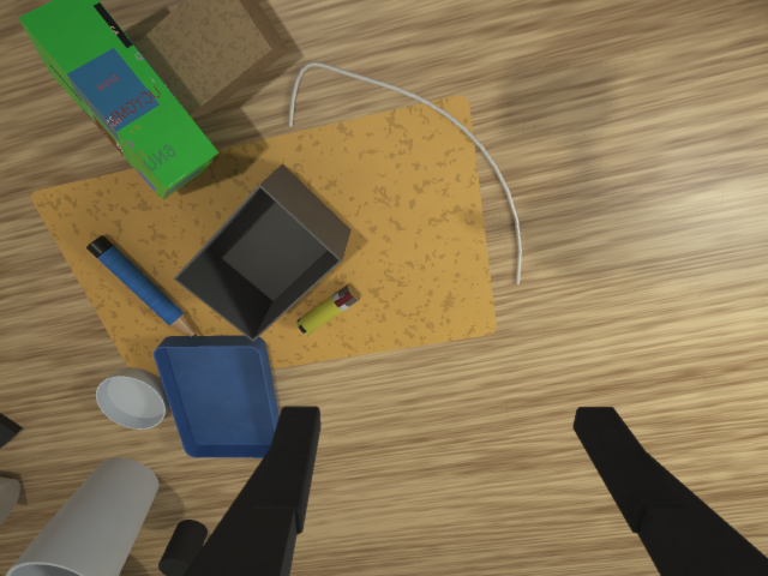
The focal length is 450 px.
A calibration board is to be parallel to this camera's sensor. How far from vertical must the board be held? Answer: 63 deg
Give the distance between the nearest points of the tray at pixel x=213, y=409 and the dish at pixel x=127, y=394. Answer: 0.6 cm
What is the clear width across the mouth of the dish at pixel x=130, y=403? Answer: 7.1 cm
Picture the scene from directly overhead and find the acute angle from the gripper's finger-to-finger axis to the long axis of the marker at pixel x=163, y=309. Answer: 54 deg
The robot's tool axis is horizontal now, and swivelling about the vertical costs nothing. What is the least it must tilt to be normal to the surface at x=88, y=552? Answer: 3 deg
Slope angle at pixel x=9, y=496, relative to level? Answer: 90 deg
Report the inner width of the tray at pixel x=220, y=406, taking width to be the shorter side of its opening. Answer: 10.7 cm
